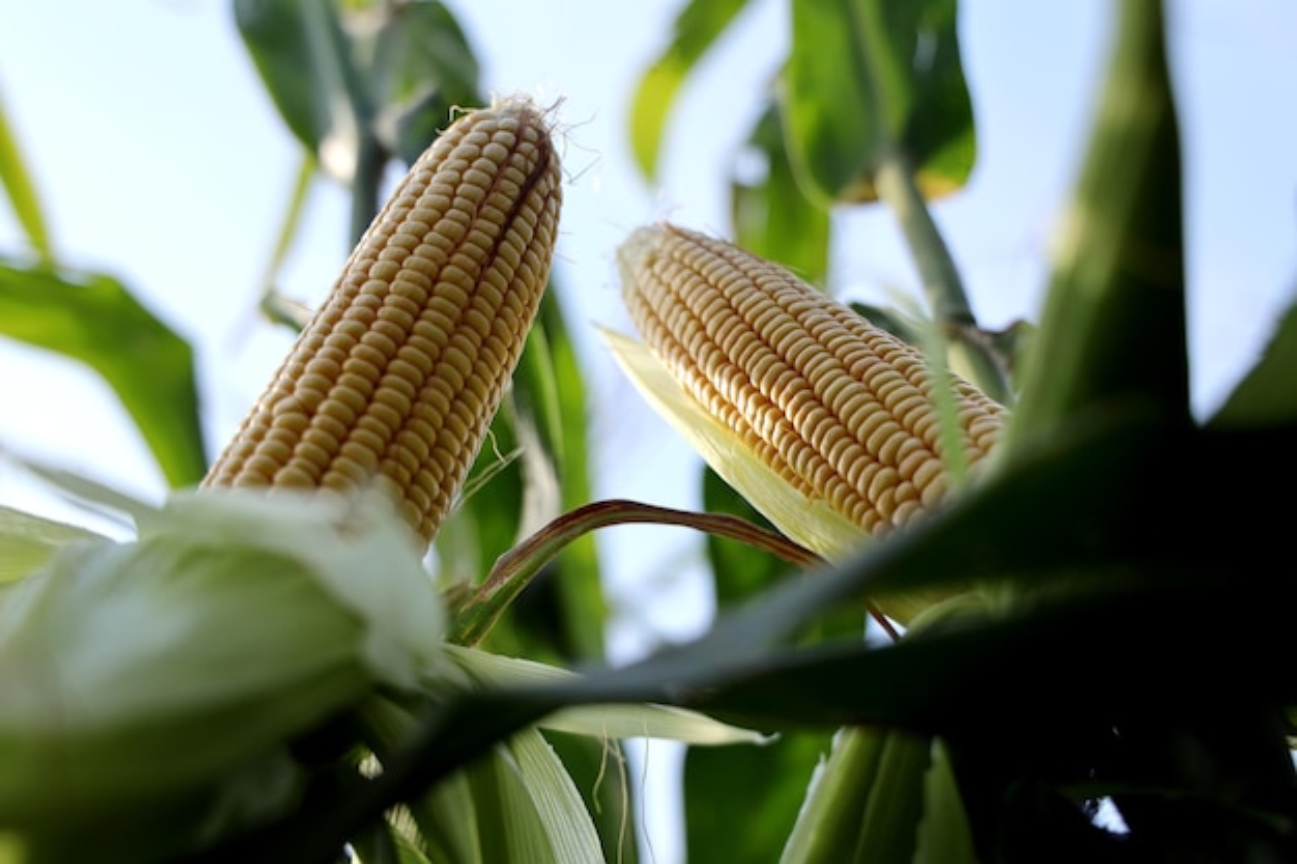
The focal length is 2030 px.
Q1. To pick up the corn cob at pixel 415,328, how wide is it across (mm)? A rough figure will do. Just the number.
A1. 51

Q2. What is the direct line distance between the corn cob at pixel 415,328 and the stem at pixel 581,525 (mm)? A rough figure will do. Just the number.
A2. 66

